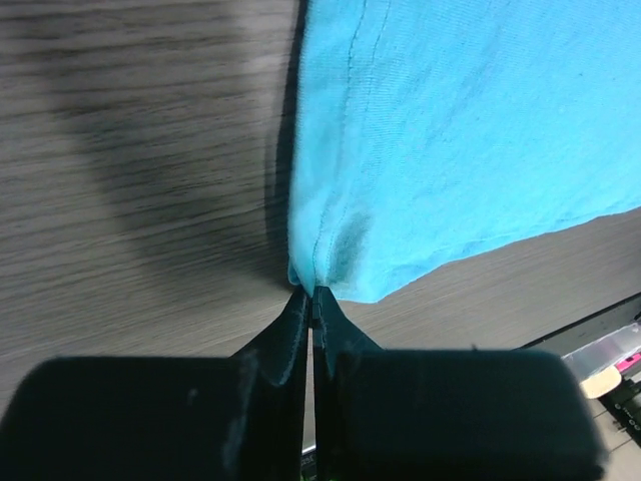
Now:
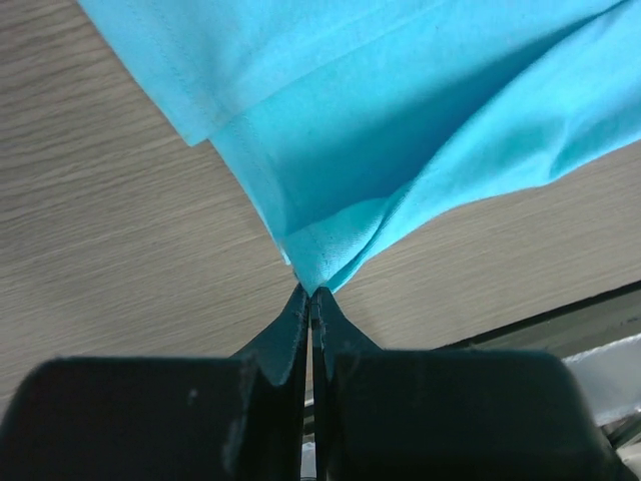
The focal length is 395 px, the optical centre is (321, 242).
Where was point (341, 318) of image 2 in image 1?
on the gripper
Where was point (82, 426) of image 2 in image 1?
on the gripper
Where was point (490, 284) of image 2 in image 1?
hidden
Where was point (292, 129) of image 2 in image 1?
[337, 221]
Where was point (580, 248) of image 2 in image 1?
[515, 319]
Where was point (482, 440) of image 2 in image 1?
on the gripper
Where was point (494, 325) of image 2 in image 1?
hidden
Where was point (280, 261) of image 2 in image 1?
hidden
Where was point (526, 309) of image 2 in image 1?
hidden
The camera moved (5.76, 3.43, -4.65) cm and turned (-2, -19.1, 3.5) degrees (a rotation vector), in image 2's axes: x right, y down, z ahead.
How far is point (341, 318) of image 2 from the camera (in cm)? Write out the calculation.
In image 1: it moves with the camera, so can't triangulate
Depth by eye: about 10.7 cm
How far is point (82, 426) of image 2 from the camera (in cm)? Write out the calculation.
In image 1: it moves with the camera, so can't triangulate
Depth by eye: about 3.0 cm
